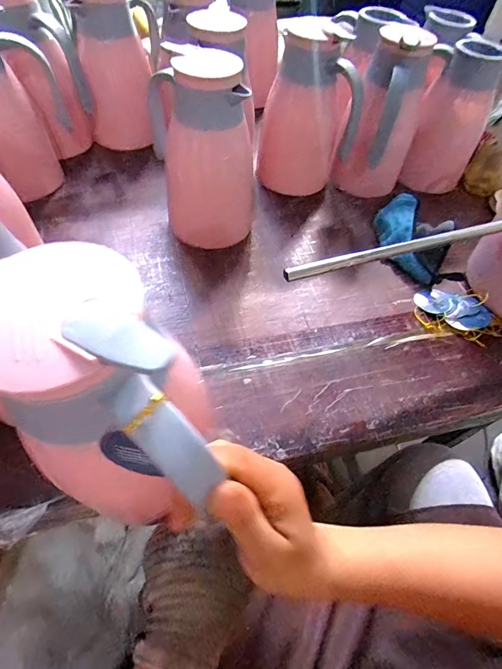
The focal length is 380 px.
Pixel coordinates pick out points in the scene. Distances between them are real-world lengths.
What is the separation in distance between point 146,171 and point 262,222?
0.264 metres

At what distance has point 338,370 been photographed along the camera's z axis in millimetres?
507

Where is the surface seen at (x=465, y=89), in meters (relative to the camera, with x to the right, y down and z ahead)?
(0.388, -0.442, 0.679)

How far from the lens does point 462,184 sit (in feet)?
2.648

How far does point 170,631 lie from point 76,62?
80.6 cm

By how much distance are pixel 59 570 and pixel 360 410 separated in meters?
0.634

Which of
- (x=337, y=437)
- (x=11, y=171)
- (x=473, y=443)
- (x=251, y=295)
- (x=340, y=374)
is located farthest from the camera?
(x=473, y=443)

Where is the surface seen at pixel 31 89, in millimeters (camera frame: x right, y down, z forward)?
(-373, -416, 640)

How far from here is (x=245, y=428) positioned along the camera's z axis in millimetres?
450

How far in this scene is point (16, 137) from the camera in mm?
613

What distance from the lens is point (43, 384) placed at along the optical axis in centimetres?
16.1

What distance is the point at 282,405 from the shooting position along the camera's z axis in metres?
0.470

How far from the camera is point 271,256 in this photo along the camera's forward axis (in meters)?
0.626

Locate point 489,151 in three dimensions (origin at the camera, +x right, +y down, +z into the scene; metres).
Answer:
(0.461, -0.356, 0.729)

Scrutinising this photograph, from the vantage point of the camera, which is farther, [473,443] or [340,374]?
[473,443]

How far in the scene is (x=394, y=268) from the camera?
627 millimetres

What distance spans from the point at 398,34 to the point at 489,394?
54.0 centimetres

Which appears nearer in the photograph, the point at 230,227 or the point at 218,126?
the point at 218,126

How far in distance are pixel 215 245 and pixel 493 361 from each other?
17.76 inches

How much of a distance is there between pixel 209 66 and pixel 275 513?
50.2 cm

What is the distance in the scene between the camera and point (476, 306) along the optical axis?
0.565 meters

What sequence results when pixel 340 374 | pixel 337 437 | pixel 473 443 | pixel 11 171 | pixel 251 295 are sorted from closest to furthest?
pixel 337 437 < pixel 340 374 < pixel 251 295 < pixel 11 171 < pixel 473 443

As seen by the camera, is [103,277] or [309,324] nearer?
[103,277]
